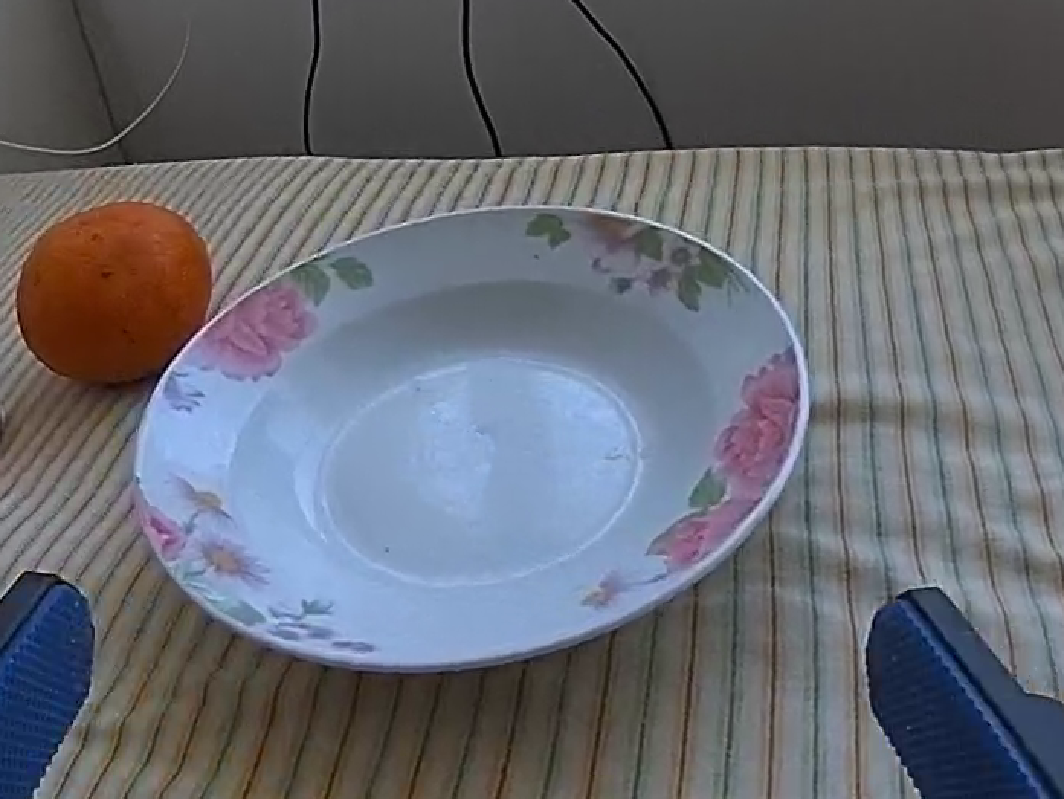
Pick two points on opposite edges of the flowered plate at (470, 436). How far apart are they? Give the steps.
Physical size ≈ 16.7 cm
Edge pixels: (137, 494), (803, 383)
Size in pixels = √((803 - 137)² + (494 - 383)²) = 675 px
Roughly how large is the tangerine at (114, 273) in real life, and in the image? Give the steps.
Physical size ≈ 6.2 cm
Edge pixels: (114, 203), (114, 384)
Size in pixels = 384 - 203 = 181 px
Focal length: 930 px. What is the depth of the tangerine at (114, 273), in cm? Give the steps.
Depth = focal length × physical size / size in pixels = 930 × 6.2 / 181 = 31.9 cm
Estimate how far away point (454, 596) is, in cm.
21.6
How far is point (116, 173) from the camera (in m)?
0.485
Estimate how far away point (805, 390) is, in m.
0.212
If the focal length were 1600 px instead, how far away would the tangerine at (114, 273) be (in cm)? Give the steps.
Depth = focal length × physical size / size in pixels = 1600 × 6.2 / 181 = 54.8 cm
